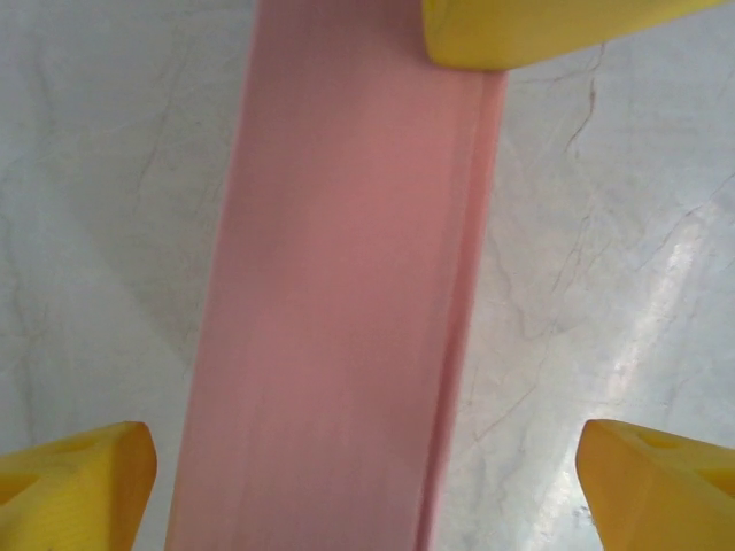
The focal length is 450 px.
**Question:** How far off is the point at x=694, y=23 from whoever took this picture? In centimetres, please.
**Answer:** 16.9 cm.

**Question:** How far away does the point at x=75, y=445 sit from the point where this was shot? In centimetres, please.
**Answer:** Estimated at 8.0 cm.

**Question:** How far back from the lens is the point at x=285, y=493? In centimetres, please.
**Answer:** Somewhere near 7.1 cm.

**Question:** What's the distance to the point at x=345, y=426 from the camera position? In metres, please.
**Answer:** Looks like 0.071 m.

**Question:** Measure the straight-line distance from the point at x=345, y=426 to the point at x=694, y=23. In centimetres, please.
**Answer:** My estimate is 20.2 cm.

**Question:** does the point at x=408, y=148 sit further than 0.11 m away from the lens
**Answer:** No

